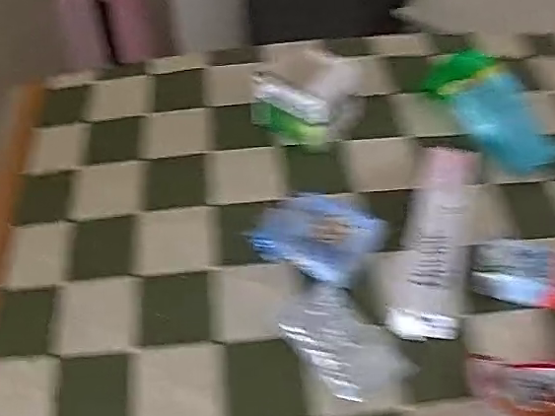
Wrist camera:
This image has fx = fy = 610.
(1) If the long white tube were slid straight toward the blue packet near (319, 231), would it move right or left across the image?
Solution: left
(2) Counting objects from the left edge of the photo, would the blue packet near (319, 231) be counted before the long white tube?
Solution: yes
